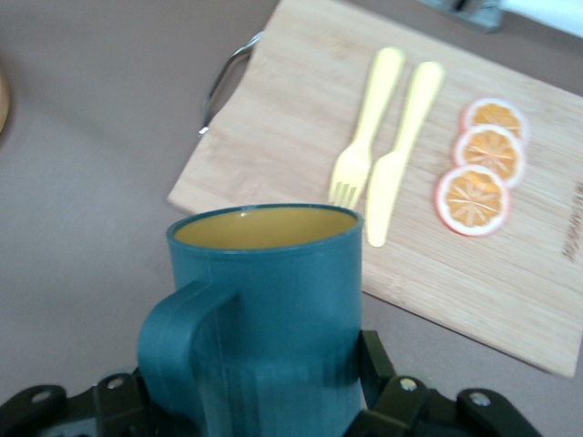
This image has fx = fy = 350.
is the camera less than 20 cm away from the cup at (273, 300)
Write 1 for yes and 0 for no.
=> 1
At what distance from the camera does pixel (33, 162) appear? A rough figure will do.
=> 29 cm
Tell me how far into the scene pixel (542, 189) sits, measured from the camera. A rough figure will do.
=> 29 cm
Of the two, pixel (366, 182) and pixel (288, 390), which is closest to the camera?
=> pixel (288, 390)
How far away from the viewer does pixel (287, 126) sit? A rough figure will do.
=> 29 cm
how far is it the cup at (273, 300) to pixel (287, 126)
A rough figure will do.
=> 21 cm
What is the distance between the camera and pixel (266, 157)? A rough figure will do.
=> 28 cm
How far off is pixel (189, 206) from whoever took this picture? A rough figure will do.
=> 27 cm
